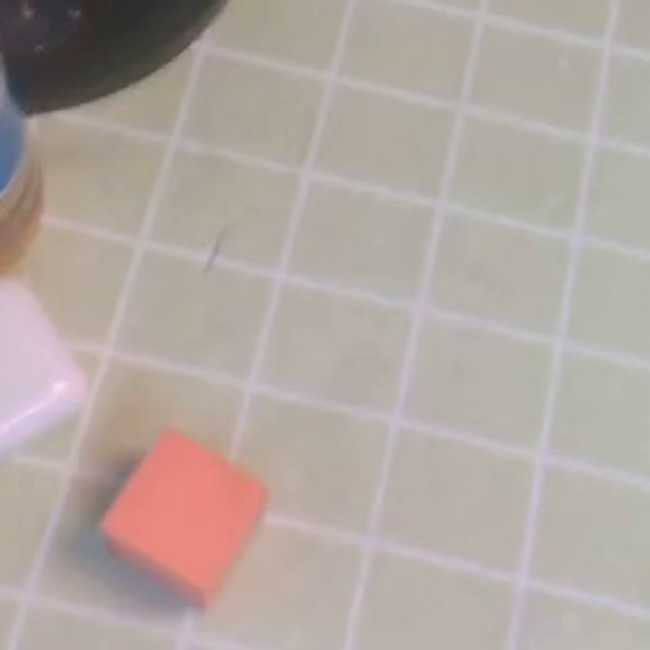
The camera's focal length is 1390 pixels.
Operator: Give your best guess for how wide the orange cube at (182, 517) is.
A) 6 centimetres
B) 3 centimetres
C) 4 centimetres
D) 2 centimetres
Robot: C
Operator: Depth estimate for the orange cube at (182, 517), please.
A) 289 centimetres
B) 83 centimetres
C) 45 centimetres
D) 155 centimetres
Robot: C
